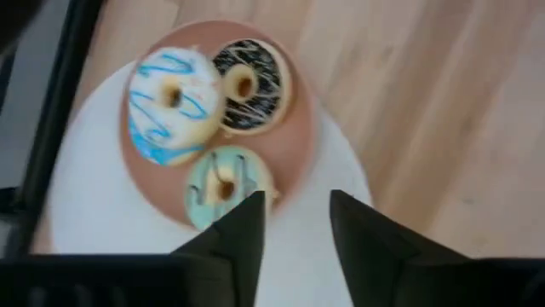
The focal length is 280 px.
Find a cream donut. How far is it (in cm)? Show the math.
Location: (176, 101)
Endpoints: (174, 48), (178, 162)
Size in the image = sqrt((178 - 174)^2 + (162 - 48)^2) = 114 px
True size: about 9.6 cm
Distance = focal length * true size / size in the image = 280 * 9.6 / 114 = 23.6 cm
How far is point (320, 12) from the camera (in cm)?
25.2
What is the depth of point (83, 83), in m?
0.310
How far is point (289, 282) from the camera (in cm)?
26.5
